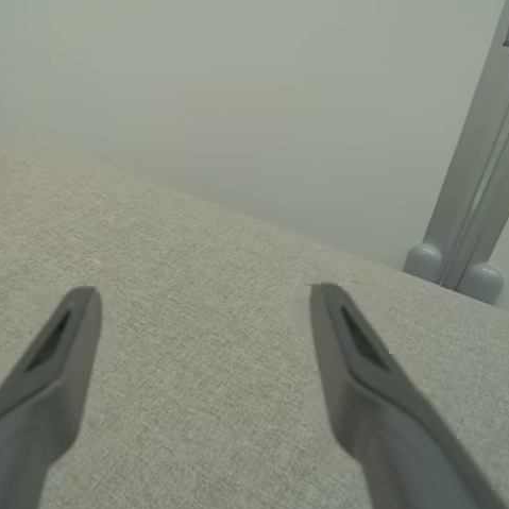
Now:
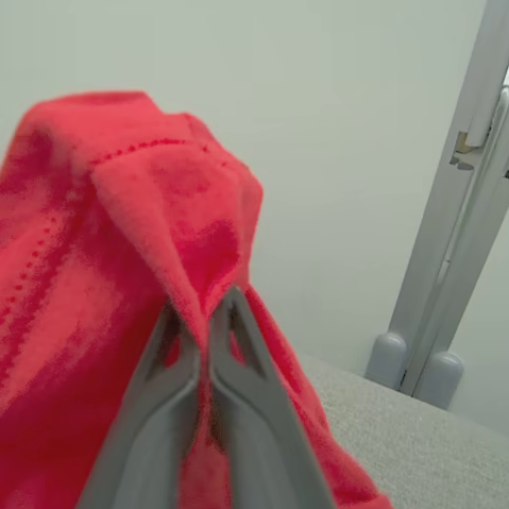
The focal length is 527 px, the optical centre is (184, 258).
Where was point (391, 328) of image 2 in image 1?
[426, 239]
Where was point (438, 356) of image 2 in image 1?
[476, 268]
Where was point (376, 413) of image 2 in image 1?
[407, 291]
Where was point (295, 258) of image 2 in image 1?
[326, 163]
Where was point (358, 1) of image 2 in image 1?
out of view
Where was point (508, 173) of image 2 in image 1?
out of view
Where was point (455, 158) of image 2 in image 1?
out of view
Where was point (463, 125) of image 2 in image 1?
out of view
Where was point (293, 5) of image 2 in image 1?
out of view
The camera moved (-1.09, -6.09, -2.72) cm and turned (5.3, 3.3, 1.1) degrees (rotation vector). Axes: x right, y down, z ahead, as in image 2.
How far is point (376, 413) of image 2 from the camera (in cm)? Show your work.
Same point in image 1: (407, 291)
Lens distortion: small
Corrected for the turn = (407, 291) rotated by (-5.3, -3.3, -1.1) degrees = (375, 335)
Shift in y = 335 − 413 = -78 px
Pixels from centre = 335 − 258 = 77 px
Depth = (focal length × move down − pixels from centre × move ahead) ÷ shift = (527 × (-6.09) − 77 × (-2.72)) ÷ (-78) = (-3209.43 − (-209.44)) ÷ (-78) = -2999.99 ÷ (-78) = 38.5 cm
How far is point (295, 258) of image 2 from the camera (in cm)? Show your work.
Same point in image 1: (326, 163)
Lens distortion: small
Corrected for the turn = (326, 163) rotated by (-5.3, -3.3, -1.1) degrees = (291, 211)
Shift in y = 211 − 258 = -47 px
Pixels from centre = 211 − 258 = -47 px
Depth = (focal length × move down − pixels from centre × move ahead) ÷ shift = (527 × (-6.09) − (-47) × (-2.72)) ÷ (-47) = (-3209.43 − 127.84) ÷ (-47) = -3337.27 ÷ (-47) = 71.0 cm
